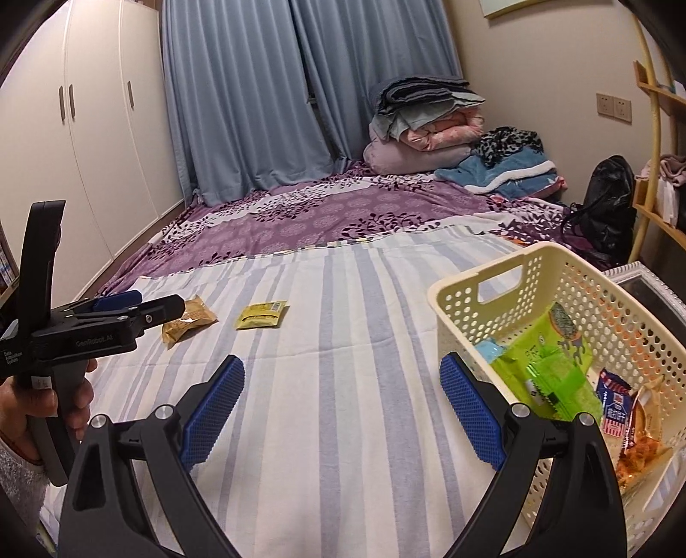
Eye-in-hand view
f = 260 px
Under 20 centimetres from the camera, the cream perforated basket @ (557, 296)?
No

